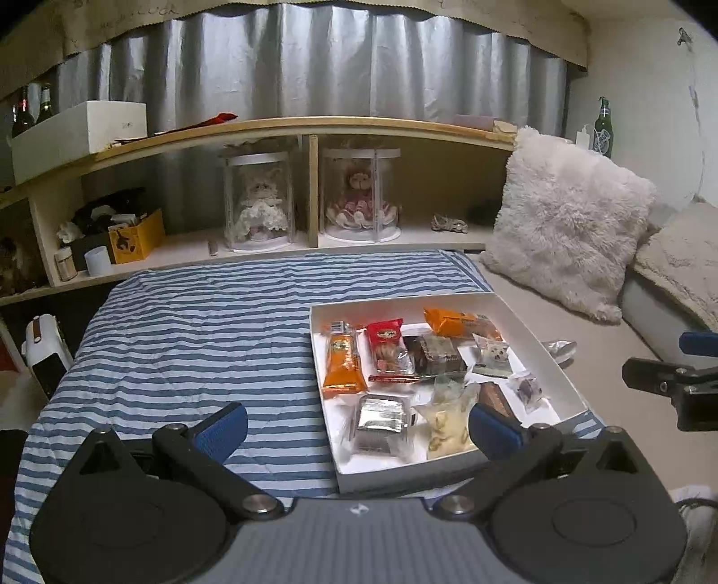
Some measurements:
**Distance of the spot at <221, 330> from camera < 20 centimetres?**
No.

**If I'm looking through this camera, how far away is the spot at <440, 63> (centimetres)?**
About 75.6 centimetres.

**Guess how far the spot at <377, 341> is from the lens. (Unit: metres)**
Looks like 0.460 metres.

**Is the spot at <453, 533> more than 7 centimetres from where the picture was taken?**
No.

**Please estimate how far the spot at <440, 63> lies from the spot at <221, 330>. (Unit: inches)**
The distance is about 37.9 inches.

